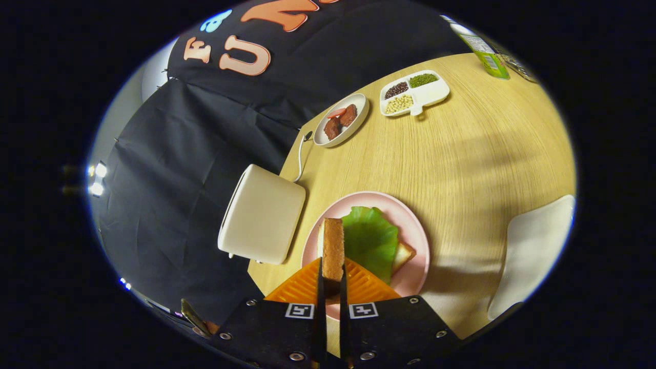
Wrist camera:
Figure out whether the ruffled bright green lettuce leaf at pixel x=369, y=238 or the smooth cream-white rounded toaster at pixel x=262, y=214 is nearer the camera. the ruffled bright green lettuce leaf
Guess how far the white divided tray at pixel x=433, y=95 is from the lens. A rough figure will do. about 0.21 m
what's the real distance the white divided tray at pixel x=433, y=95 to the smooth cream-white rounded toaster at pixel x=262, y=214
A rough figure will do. about 0.42 m
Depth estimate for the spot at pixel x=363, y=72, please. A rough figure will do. about 0.50 m
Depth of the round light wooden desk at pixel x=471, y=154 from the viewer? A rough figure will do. about 0.15 m
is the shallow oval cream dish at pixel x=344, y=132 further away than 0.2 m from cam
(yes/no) yes
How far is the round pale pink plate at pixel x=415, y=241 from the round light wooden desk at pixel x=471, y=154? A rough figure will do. about 0.14 m
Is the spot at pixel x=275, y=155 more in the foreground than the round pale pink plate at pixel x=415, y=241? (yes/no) no
